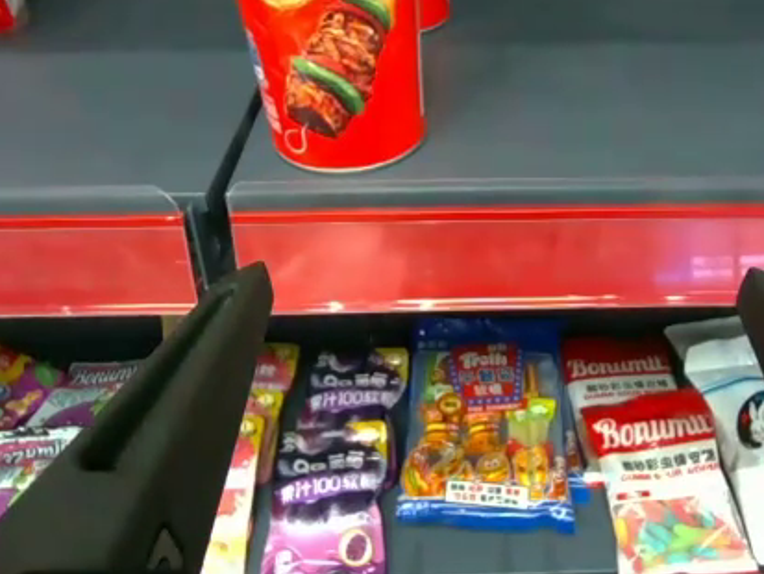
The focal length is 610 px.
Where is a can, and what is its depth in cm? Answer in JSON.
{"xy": [330, 19], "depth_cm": 20.3}
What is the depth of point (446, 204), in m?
0.231
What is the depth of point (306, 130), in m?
0.234
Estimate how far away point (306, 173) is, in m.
0.242
